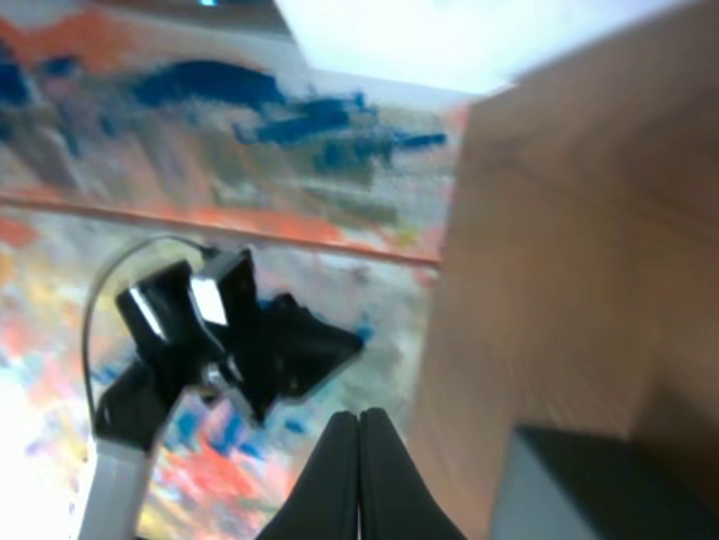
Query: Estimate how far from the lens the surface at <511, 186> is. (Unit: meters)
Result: 0.651 m
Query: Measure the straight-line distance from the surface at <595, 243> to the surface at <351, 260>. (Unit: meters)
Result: 0.889 m
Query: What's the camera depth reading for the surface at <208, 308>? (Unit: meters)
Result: 0.356 m
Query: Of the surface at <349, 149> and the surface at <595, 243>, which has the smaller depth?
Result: the surface at <595, 243>
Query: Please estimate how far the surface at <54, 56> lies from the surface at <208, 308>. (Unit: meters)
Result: 1.157 m
